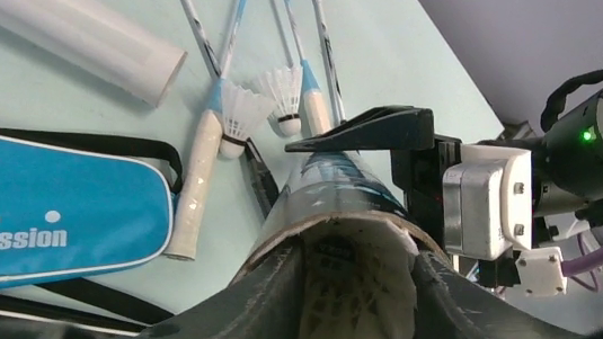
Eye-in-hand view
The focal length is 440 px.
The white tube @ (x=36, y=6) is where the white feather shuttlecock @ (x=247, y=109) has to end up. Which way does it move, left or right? left
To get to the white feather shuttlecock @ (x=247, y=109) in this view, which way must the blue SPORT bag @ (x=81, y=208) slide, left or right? right
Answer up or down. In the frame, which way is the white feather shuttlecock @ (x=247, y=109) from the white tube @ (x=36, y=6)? down
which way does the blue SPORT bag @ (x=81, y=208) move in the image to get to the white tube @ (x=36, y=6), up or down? up
